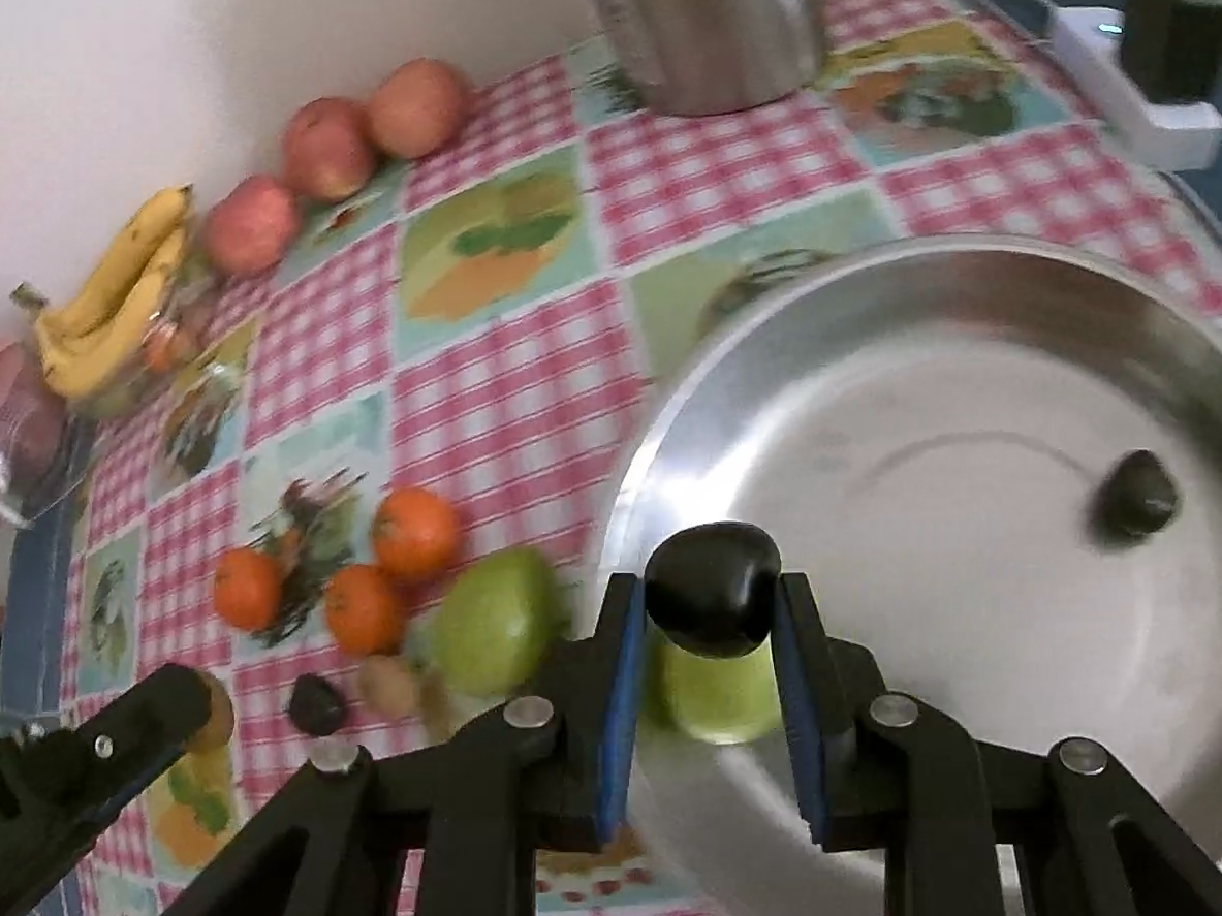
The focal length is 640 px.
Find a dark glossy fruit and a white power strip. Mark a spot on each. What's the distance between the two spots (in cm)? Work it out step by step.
Dark glossy fruit: pixel (709, 582), depth ≈ 11.6 cm
White power strip: pixel (1136, 101), depth ≈ 21.6 cm
Difference in the image plane ≈ 27.4 cm
Depth difference = 21.6 - 11.6 = 10.0 cm
Distance = √(difference in the image plane² + depth difference²) = √(27.4² + 10.0²) = 29.2 cm
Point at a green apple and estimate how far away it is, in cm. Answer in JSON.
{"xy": [496, 625], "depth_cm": 18.4}
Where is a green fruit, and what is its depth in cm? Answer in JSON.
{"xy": [714, 692], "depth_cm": 15.8}
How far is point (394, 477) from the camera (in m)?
0.261
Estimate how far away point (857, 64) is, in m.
0.308
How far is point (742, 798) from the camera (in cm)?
16.4
